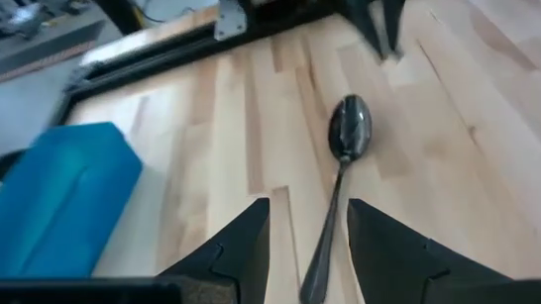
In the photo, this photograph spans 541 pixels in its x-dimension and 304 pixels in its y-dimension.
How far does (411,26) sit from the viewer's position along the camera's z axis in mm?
406

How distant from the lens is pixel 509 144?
269 millimetres

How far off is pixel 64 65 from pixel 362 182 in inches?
128.64

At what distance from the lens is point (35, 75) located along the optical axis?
9.619 ft

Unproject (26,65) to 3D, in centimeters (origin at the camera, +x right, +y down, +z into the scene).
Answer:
(-233.9, -82.5, 312.4)

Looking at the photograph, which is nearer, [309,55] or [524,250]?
[524,250]

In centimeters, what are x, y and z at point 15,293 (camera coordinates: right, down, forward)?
(-2.8, 1.5, 3.5)

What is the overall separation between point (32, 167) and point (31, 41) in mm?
4029

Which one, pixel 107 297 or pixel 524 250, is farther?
pixel 524 250

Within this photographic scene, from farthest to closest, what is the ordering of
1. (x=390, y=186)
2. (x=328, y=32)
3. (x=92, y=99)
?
(x=92, y=99) → (x=328, y=32) → (x=390, y=186)

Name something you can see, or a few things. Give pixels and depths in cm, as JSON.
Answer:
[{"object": "dark spoon", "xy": [337, 187], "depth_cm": 29.7}]

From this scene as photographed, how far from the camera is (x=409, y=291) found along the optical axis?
0.064 meters

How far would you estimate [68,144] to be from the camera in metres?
0.421

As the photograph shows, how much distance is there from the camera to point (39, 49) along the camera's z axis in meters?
3.285

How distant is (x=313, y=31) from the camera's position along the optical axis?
469mm

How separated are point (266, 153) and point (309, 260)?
0.131 m

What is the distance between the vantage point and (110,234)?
35.5 cm

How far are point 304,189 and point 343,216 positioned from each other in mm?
47
